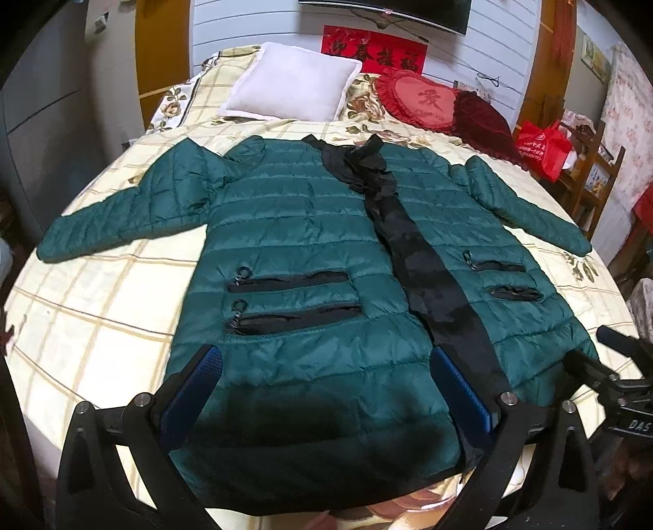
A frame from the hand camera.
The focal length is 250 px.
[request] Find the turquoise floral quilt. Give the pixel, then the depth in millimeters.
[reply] I don't see the turquoise floral quilt anywhere in the frame.
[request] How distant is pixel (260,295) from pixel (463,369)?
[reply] About 171 mm.
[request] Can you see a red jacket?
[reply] No.
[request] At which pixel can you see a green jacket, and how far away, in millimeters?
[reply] (294,244), 255 mm
